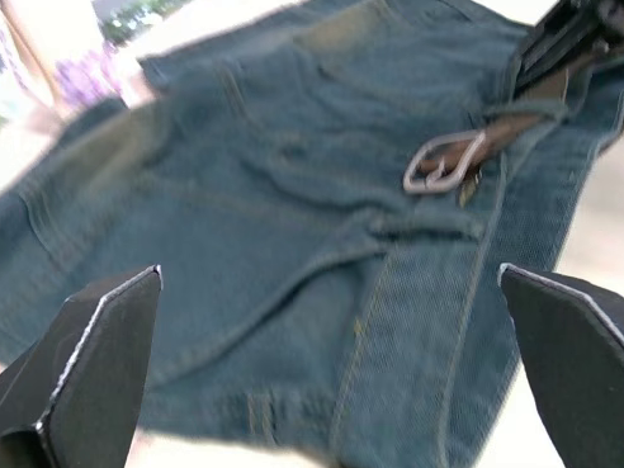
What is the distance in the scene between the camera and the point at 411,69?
1.391 ft

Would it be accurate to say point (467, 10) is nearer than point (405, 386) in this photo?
No

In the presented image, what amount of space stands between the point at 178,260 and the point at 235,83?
20.0cm

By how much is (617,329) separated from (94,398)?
0.074m

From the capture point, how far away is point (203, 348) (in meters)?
0.249

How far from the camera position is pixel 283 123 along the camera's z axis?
0.388 metres

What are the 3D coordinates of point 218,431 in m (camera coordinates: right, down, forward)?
(-0.040, 0.084, 0.213)

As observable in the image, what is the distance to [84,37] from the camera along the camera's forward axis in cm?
41.3

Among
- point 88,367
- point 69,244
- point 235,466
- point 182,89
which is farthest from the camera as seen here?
point 182,89

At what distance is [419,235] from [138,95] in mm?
336

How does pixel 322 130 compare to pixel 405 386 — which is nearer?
pixel 405 386

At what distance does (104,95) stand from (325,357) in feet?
1.063

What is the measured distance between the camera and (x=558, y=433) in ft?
0.279

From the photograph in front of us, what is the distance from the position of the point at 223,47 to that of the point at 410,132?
274mm

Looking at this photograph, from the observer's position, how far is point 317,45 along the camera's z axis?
0.489 metres

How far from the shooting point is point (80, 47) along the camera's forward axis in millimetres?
411

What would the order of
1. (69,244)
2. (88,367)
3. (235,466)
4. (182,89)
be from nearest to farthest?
1. (88,367)
2. (235,466)
3. (69,244)
4. (182,89)

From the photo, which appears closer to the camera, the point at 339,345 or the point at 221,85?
the point at 339,345

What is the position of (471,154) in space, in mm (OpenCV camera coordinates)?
(93, -47, 305)

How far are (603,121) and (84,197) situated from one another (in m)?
0.342

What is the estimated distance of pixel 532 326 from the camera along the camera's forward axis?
0.095 metres

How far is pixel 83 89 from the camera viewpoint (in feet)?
1.381

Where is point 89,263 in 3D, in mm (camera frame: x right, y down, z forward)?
(-139, 18, 310)
